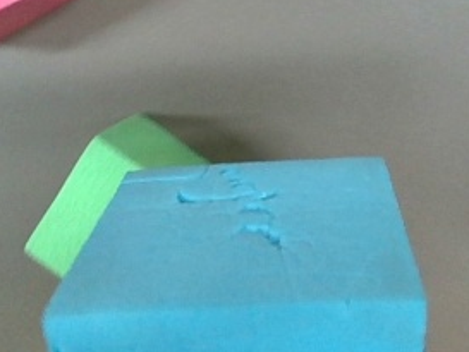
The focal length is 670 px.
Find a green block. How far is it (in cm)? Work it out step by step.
Pixel: (136, 143)
Endpoints: (26, 248), (171, 135)
Span in the image = sqrt((171 - 26)**2 + (248 - 135)**2) = 184 px
Actual span ~ 7.9 cm
Distance = focal length * actual span / span in the image = 670 * 7.9 / 184 = 28.8 cm
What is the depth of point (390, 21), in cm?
30.4
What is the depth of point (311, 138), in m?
0.32
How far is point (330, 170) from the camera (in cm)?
15.6
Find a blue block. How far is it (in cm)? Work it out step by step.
Pixel: (236, 315)
Endpoints: (49, 344), (425, 326)
Span in the image = sqrt((425 - 49)**2 + (344 - 326)**2) = 376 px
Actual span ~ 6.1 cm
Distance = focal length * actual span / span in the image = 670 * 6.1 / 376 = 10.9 cm
